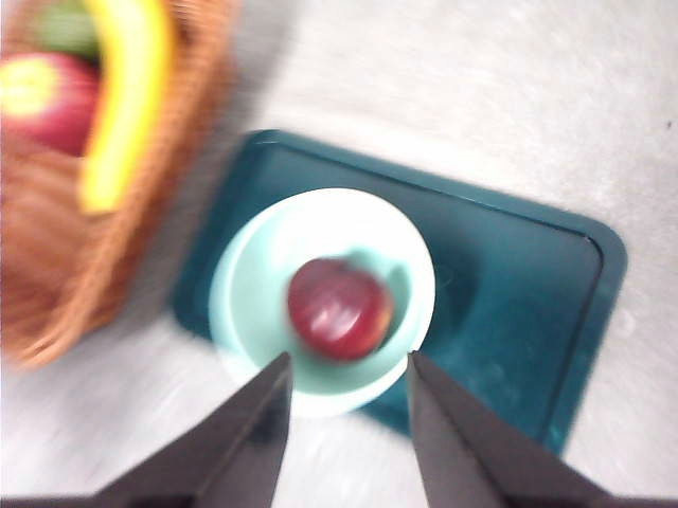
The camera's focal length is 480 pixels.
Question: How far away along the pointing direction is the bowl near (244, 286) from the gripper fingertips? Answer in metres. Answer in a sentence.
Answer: The forward distance from the fingertips along the gripper's pointing direction to the bowl near (244, 286) is 0.153 metres.

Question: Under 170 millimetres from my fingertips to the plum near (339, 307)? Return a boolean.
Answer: True

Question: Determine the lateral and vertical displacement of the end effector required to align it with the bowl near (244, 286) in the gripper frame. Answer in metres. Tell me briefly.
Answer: Shift 0.062 metres left and 0.049 metres down.

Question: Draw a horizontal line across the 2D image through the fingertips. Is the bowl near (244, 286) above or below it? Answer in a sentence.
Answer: In the 2D image, the bowl near (244, 286) is above the fingertips.

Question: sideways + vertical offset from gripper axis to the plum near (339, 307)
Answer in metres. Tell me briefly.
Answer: Move the gripper 0.005 metres left and 0.046 metres down.

